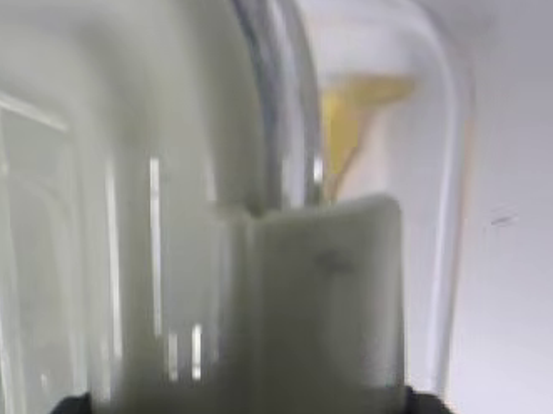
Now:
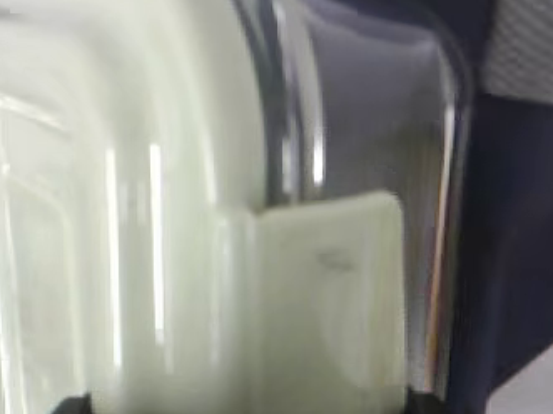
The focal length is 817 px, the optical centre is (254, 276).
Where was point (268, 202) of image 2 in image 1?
moved
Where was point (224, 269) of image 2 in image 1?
moved
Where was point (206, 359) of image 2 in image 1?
moved
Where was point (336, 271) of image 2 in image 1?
moved
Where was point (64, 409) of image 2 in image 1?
on the gripper
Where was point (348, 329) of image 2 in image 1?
moved
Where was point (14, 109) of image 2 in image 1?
moved
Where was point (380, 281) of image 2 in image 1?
moved
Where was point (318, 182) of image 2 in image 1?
moved
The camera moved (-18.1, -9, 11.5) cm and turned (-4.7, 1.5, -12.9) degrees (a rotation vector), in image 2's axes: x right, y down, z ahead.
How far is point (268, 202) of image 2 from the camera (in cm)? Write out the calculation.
Same point in image 1: it moved, so can't triangulate
Estimated depth ≈ 9.1 cm
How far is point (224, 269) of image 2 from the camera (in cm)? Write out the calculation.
Same point in image 1: it moved, so can't triangulate
Estimated depth ≈ 9.1 cm
